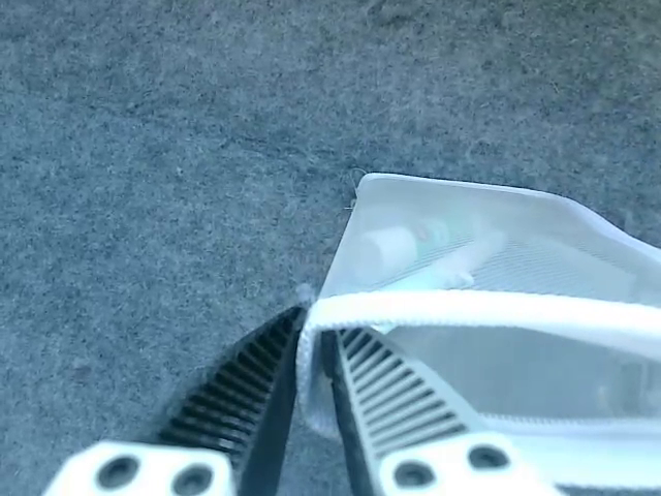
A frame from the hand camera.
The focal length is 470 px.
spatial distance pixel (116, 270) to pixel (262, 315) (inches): 3.6
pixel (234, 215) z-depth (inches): 11.1
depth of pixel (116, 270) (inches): 11.0
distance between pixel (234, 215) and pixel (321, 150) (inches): 2.6
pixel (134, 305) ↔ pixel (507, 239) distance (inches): 8.5
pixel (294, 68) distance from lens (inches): 11.4
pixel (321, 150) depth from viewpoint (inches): 11.2
